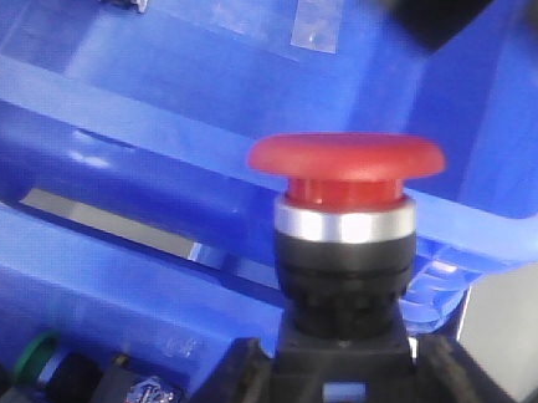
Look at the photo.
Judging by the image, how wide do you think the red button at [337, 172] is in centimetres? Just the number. 1.5
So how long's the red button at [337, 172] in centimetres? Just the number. 3.2
